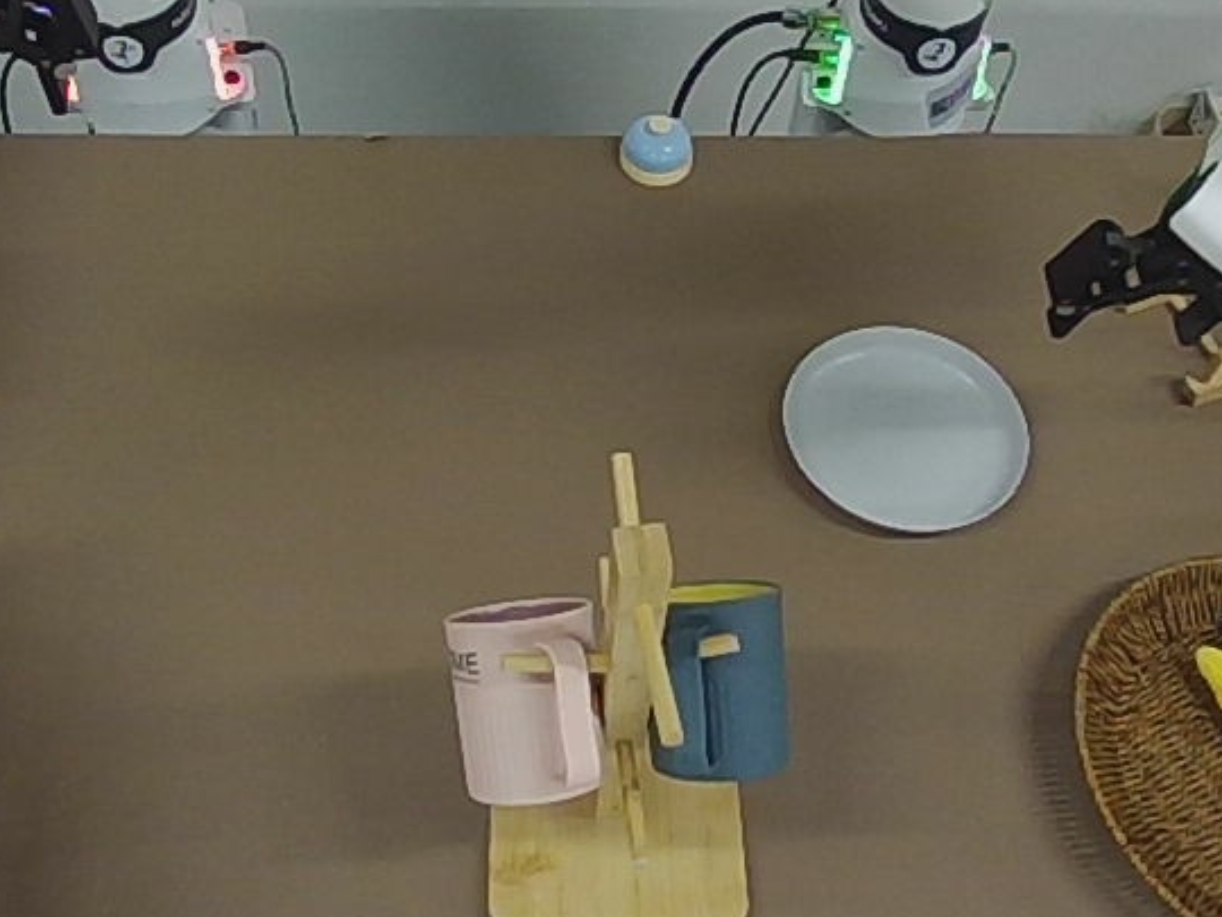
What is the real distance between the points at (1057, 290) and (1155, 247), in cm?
6.3
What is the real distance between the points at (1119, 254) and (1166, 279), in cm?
4.3
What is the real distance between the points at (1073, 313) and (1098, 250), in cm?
6.8
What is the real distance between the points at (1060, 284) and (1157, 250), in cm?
6.1
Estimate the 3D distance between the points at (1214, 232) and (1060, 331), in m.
0.18
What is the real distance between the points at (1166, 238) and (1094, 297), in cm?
6.3
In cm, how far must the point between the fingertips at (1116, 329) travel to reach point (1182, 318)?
4.5
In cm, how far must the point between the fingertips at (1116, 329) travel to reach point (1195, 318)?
4.9
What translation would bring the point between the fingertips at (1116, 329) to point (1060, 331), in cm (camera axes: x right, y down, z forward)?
-4.6, 0.2, -2.2
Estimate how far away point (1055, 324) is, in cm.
90.0
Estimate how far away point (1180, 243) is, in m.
0.80
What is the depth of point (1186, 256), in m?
0.80
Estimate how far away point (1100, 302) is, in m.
0.86
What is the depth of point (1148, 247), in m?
0.83
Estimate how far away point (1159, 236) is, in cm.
81.8
